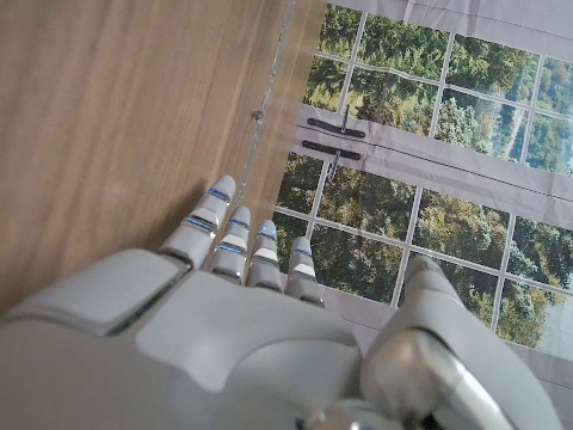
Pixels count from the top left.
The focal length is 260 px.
[request] Camera-to-point (501, 36) range? (Unit: cm) Tell me briefly.
[reply] That's 54.9 centimeters.
[request] Say which is nearer to the lens: point (254, 108) or point (36, 97). Tell me briefly.
[reply] The nearer one is point (36, 97).
[request] Could you tell me how far apart point (561, 233) and point (306, 34) really are? (Unit: cm) Tell me briefly.
[reply] About 61.0 centimeters.
[request] Report the depth value at point (10, 272). (Unit: cm) Tell me briefly.
[reply] It's roughly 8.5 centimeters from the lens.
[request] depth check: point (566, 126) vs point (306, 34), which is farther
Tell me briefly.
[reply] Probably point (566, 126).
[request] How far are point (501, 36) and point (10, 272) from each other? (Unit: cm) Tell me briefly.
[reply] Looks like 81.1 centimeters.
